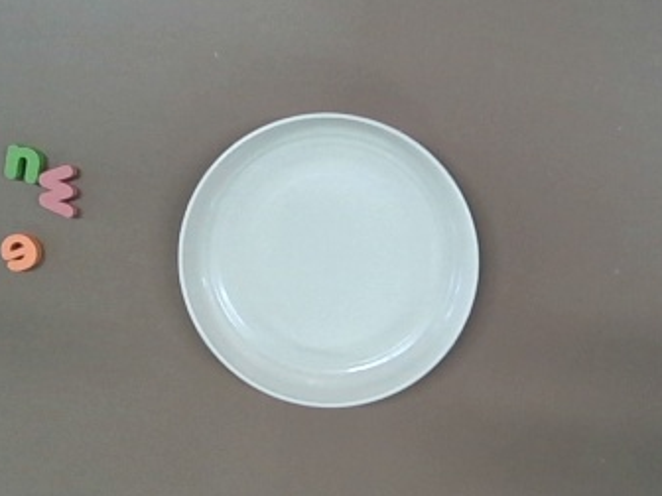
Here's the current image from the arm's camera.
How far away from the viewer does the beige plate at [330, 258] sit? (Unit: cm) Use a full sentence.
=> The distance from the camera to the beige plate at [330, 258] is 52.5 cm.
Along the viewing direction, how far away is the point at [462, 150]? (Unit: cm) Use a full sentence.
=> The z-distance from the camera to the point at [462, 150] is 50.9 cm.
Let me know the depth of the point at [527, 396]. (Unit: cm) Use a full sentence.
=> The distance from the camera to the point at [527, 396] comes out to 53.3 cm.
